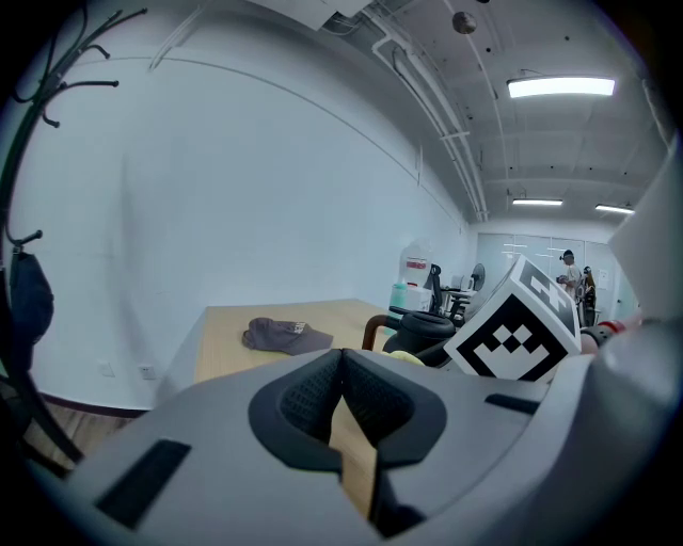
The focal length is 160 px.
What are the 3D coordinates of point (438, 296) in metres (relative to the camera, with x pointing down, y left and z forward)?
(0.391, -1.433, 2.153)

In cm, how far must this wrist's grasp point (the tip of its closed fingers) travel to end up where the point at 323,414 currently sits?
5.0

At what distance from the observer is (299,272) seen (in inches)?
38.36

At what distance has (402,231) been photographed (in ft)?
5.352

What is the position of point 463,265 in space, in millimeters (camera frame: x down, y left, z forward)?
(-147, -3326, 3759)

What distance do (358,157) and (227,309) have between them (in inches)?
54.54

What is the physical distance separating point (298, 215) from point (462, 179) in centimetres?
301.3

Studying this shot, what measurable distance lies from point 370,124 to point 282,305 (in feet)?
5.590

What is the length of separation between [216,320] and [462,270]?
16.283ft

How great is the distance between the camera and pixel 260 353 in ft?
1.434

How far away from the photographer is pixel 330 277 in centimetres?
112.3

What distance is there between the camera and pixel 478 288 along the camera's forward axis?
12.401 feet

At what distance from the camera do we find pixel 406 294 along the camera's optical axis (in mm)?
663

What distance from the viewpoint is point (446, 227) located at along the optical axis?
8.405 feet

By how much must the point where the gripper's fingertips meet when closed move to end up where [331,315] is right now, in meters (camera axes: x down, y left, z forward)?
(0.187, 0.056, 0.739)

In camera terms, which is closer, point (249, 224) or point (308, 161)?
point (249, 224)

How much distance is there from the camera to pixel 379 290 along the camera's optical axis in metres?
1.488

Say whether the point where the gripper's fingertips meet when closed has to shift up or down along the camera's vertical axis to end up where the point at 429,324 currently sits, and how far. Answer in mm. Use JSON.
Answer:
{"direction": "down", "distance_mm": 35}

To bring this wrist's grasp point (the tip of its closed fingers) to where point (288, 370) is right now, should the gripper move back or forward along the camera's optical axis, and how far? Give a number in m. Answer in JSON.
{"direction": "back", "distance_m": 0.033}

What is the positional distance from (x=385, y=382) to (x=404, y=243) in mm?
1789

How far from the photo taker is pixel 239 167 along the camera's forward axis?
672 millimetres

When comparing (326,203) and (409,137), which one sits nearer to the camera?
(326,203)

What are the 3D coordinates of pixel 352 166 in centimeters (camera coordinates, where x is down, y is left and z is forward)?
(-79.6, -9.4, 111.7)

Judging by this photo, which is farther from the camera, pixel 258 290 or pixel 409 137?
pixel 409 137

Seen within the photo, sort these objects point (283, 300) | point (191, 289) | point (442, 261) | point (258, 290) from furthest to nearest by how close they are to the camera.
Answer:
point (442, 261)
point (283, 300)
point (258, 290)
point (191, 289)

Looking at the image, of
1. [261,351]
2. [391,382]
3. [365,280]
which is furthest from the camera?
[365,280]

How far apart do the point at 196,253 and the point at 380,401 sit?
0.906m
